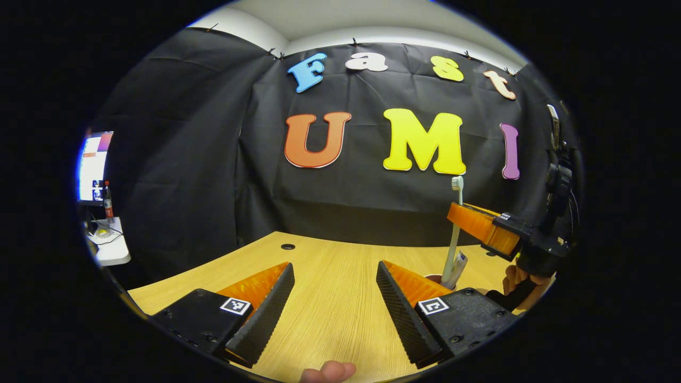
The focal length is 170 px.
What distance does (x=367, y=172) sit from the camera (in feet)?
2.129

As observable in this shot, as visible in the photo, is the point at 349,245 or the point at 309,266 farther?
the point at 349,245

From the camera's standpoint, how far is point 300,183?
696mm

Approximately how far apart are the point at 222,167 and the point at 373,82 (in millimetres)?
823

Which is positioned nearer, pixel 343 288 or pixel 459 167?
pixel 343 288

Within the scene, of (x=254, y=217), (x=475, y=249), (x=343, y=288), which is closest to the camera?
(x=343, y=288)

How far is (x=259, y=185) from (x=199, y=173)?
29.0cm

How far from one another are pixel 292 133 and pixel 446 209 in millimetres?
763

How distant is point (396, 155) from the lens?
2.052 ft

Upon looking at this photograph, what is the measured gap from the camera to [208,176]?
550 millimetres

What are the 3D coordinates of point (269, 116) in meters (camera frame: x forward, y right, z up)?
(0.693, -0.337, 0.430)

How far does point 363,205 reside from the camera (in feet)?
2.146

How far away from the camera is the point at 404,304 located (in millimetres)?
77

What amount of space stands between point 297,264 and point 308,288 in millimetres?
125

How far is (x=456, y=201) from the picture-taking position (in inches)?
23.09

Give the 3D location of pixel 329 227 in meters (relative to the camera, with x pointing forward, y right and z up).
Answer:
(0.683, -0.040, -0.153)

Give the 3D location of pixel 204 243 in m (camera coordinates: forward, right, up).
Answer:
(0.528, -0.578, -0.237)

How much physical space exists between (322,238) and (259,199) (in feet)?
1.154

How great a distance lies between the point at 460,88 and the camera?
0.546m

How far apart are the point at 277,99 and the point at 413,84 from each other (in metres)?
0.677

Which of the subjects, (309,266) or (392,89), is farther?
(392,89)

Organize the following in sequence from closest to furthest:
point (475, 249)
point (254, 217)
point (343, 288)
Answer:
point (343, 288)
point (475, 249)
point (254, 217)

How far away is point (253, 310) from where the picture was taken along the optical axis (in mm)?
66
